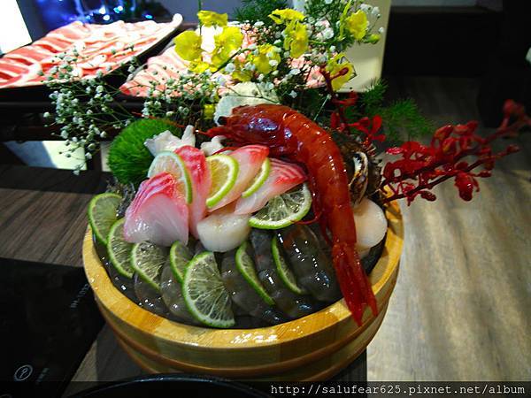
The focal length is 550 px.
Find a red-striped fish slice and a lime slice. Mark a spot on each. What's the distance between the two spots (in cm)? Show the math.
Red-striped fish slice: at (197, 183), depth ≈ 42.2 cm
Lime slice: at (207, 292), depth ≈ 39.8 cm
Gap across the image ≈ 8.0 cm
Depth gap = 42.2 − 39.8 = 2.4 cm
Distance = √(gap across the image² + depth gap²) = √(8.0² + 2.4²) = 8.4 cm
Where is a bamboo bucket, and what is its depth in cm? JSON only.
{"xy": [248, 346], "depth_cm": 37.5}
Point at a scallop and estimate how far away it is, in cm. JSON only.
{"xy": [369, 225], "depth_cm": 42.7}
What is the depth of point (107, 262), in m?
0.441
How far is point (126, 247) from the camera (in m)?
0.440
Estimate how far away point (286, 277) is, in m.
0.401
